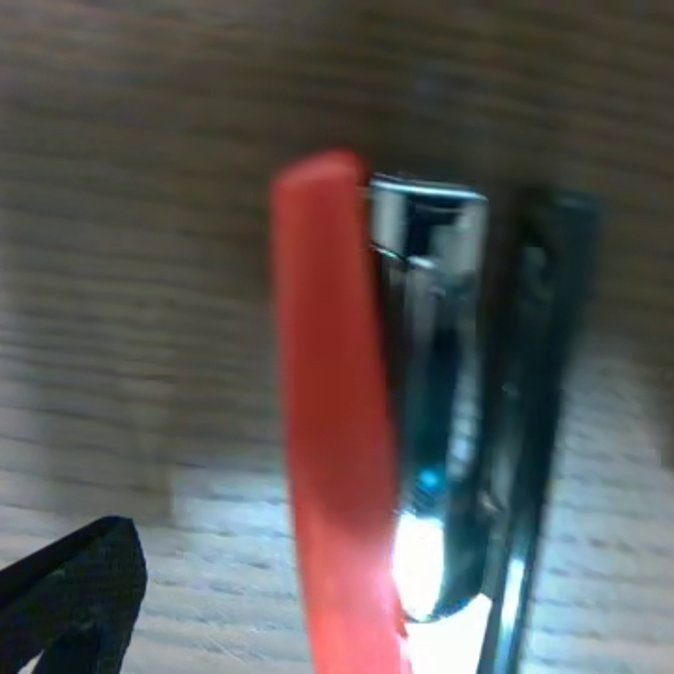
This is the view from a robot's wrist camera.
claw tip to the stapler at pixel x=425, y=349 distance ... 3.6 cm
